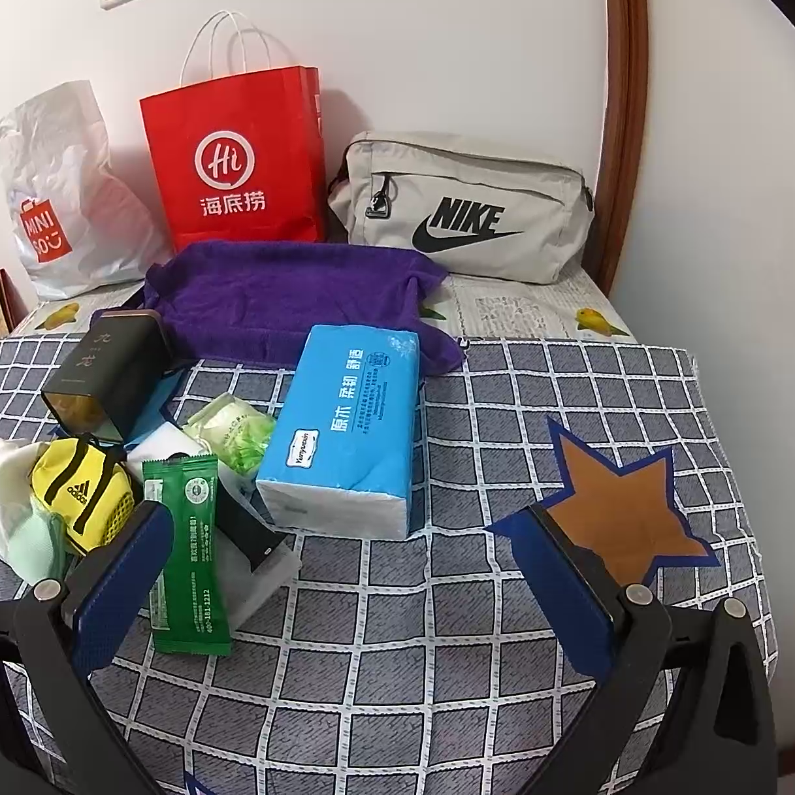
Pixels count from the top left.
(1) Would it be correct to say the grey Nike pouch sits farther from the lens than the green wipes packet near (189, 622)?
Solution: yes
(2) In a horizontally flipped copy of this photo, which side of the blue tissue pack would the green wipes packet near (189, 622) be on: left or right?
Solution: right
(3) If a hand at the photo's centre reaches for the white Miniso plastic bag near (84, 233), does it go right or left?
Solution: left
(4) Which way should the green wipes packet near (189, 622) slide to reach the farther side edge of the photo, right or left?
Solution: right
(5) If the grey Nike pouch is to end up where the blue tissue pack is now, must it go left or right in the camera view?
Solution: left
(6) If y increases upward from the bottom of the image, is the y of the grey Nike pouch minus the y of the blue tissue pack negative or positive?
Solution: positive
